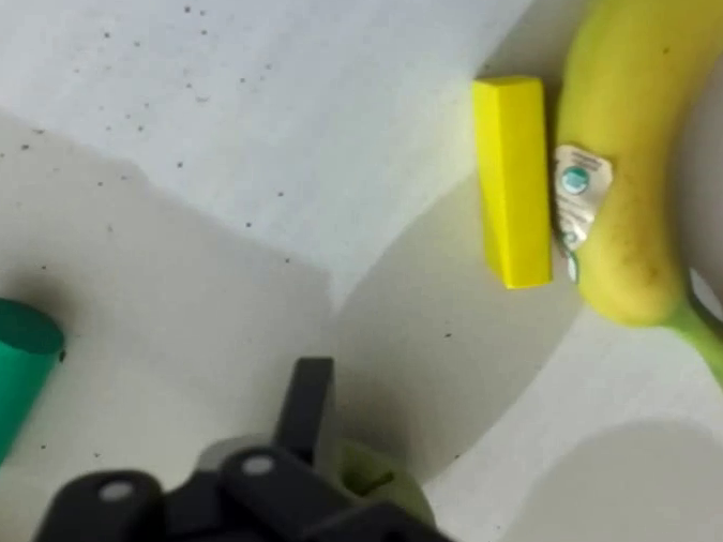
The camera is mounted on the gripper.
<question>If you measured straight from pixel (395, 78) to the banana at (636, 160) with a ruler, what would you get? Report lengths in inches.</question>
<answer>3.0</answer>
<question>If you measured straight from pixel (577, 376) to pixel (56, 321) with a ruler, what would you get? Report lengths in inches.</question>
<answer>7.0</answer>
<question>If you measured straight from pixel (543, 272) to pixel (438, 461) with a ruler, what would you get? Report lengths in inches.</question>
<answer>3.4</answer>
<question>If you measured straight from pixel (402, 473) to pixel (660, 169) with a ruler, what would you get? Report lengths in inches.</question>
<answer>4.8</answer>
